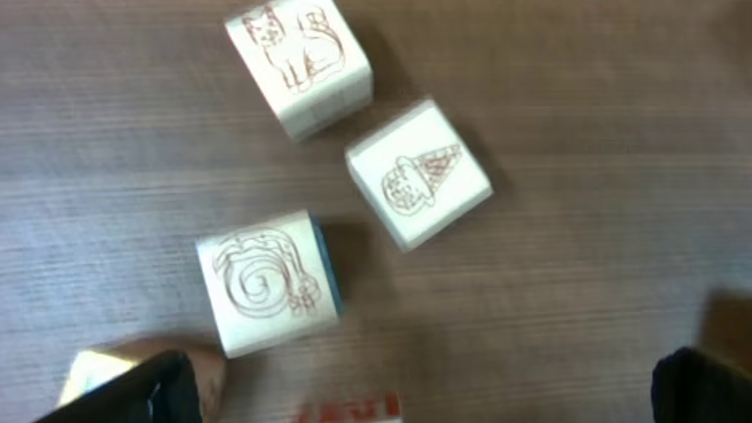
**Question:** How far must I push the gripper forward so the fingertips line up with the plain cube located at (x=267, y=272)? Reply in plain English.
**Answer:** 42 millimetres forward.

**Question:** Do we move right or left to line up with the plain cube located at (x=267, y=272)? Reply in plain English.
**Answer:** The answer is left.

